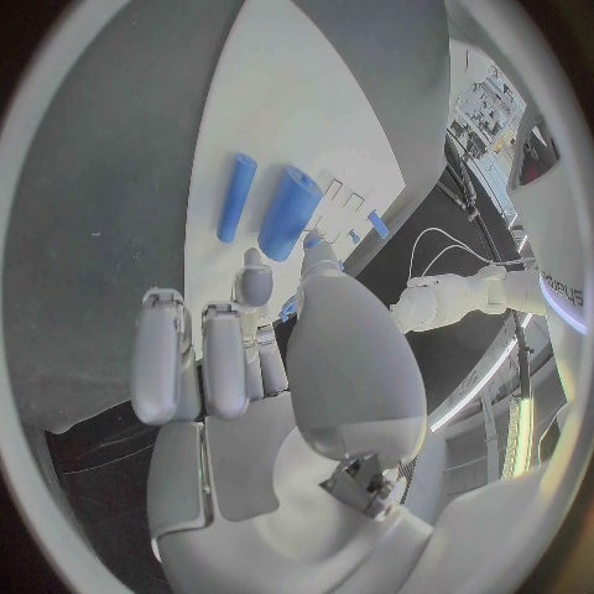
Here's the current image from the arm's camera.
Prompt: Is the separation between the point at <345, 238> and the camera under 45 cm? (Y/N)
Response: Y

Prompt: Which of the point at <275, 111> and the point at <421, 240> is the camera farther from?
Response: point at <421, 240>

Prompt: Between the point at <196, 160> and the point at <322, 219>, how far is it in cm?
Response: 13.3

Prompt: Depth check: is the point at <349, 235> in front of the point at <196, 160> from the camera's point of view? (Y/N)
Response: N

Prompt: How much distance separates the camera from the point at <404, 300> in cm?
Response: 36.7

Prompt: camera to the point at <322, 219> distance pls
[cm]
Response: 17.2

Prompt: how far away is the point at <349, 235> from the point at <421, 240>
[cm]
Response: 59.5

